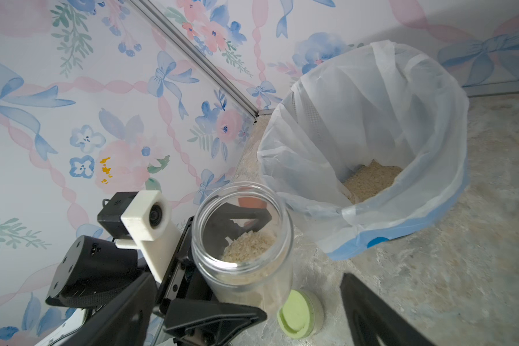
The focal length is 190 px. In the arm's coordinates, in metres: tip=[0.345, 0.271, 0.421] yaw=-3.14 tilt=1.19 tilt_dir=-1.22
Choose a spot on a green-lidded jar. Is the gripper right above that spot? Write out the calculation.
Green-lidded jar: pixel (297, 312)
Spot straight below the gripper: (395, 306)
Offset right in the image ≈ -0.164 m
Offset up in the image ≈ -0.010 m
Image right, in the arm's axes = (cos(yaw), sin(yaw)) = (cos(-3.14), sin(-3.14)) = (-1.000, -0.002)
Image up, in the arm's axes = (-sin(yaw), cos(yaw)) = (0.002, -1.000)
Move = offset right × image right + offset up × image up = -0.164 × (-1.000, -0.002) + (-0.010) × (0.002, -1.000) = (0.164, 0.010) m
Target = tip + move = (0.345, 0.271) + (0.164, 0.010) = (0.509, 0.281) m
Distance to move = √(0.164² + 0.010²) = 0.164 m
Lined up (within 0.02 m)? 0.164 ≥ 0.02, so no
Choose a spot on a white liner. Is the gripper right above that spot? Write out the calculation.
White liner: pixel (376, 120)
Spot straight below the gripper: (395, 306)
Offset right in the image ≈ 0.084 m (as if seen from straight overhead; perspective puts the point's pixel left of the landing spot)
Offset up in the image ≈ 0.242 m
Image right, in the arm's axes = (cos(yaw), sin(yaw)) = (cos(-3.14), sin(-3.14)) = (-1.000, -0.002)
Image up, in the arm's axes = (-sin(yaw), cos(yaw)) = (0.002, -1.000)
Move = offset right × image right + offset up × image up = 0.084 × (-1.000, -0.002) + 0.242 × (0.002, -1.000) = (-0.084, -0.242) m
Target = tip + move = (0.345, 0.271) + (-0.084, -0.242) = (0.261, 0.029) m
Distance to move = √((-0.084)² + (-0.242)²) = 0.256 m
Lined up (within 0.02 m)? 0.256 ≥ 0.02, so no
